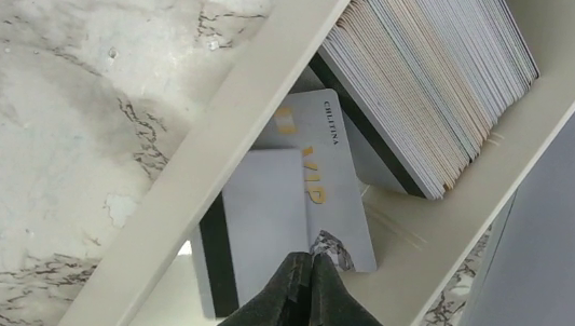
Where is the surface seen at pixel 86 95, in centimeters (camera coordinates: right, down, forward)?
(-7.9, -2.6, 19.6)

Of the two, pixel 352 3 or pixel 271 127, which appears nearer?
pixel 352 3

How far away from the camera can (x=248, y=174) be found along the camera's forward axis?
0.196 meters

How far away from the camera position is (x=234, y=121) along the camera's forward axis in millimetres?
157

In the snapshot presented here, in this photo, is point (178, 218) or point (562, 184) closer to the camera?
point (178, 218)

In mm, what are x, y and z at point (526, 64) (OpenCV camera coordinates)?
(100, -41, 190)

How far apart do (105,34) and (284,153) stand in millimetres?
84

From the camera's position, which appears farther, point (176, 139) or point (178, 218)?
point (176, 139)

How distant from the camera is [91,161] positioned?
0.202 meters

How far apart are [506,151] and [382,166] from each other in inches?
2.05

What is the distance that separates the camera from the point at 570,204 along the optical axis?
27.2 centimetres

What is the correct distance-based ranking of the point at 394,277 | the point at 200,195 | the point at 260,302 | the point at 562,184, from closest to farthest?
1. the point at 260,302
2. the point at 200,195
3. the point at 394,277
4. the point at 562,184

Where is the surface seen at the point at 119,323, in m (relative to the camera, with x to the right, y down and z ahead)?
(-0.053, 0.051, 0.148)

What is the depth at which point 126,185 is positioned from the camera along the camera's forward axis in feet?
0.686

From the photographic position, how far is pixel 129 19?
0.195 m

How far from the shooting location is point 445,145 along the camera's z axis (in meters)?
0.189

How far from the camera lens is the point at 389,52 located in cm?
17.1

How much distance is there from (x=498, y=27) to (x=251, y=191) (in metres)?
0.118

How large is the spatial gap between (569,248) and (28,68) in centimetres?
29.4

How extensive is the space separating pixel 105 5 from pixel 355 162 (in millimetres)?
124

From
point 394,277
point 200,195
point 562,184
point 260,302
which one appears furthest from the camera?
point 562,184

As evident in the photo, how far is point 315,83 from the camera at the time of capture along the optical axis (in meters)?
0.190
